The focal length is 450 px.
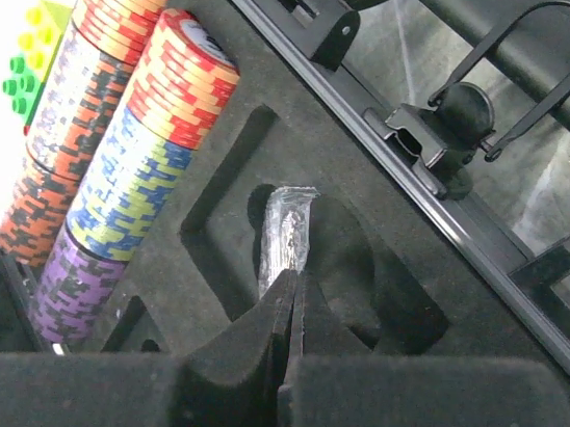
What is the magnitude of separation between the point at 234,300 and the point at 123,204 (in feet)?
0.191

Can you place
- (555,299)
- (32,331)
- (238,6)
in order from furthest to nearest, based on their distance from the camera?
1. (32,331)
2. (238,6)
3. (555,299)

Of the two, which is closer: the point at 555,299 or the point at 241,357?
the point at 241,357

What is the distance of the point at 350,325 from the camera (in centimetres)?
14.0

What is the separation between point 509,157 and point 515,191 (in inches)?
0.47

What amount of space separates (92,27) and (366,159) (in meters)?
0.128

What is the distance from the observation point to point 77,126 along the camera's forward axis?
0.205m

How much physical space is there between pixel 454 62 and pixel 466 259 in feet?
0.274

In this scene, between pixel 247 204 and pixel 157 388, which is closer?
pixel 157 388

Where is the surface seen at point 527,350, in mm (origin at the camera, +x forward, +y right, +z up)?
(102, 57, -32)

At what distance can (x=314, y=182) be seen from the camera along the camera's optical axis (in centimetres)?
15.2

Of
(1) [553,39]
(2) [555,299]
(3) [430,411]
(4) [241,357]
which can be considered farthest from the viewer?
(1) [553,39]

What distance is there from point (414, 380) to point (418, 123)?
0.314 feet

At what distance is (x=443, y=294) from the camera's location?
11.4 cm

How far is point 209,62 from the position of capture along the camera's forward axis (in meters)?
0.148

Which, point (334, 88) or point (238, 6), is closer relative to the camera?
point (334, 88)

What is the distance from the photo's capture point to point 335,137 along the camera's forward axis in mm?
131

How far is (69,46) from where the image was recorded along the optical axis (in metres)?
0.192

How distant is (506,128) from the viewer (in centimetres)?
15.0

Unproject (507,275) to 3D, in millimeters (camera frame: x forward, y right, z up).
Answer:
(105, 54, -15)

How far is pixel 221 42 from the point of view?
0.158 meters

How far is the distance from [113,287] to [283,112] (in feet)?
0.407

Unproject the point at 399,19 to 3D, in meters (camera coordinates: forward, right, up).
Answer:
(0.172, 0.044, 0.075)
